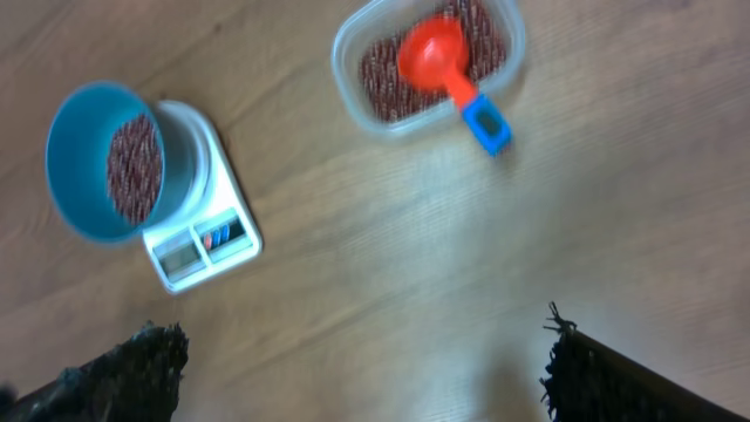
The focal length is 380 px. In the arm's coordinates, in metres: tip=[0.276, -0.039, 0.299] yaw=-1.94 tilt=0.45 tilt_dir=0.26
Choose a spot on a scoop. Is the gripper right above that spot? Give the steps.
Scoop: pixel (434, 52)
Where the gripper would land: (455, 224)
Gap right in the image ≈ -0.018 m
Gap up in the image ≈ 0.157 m
Image right, in the arm's axes = (cos(yaw), sin(yaw)) = (cos(-1.94), sin(-1.94)) = (-0.361, -0.933)
Image up, in the arm's axes = (-sin(yaw), cos(yaw)) = (0.933, -0.361)
Move = gap right × image right + gap up × image up = -0.018 × (-0.361, -0.933) + 0.157 × (0.933, -0.361) = (0.153, -0.040) m
New position = tip + move = (0.276, -0.039) + (0.153, -0.040) = (0.429, -0.079) m
Length of the move = √(0.153² + (-0.040)²) = 0.158 m
Lined up (within 0.02 m)? 0.158 ≥ 0.02, so no
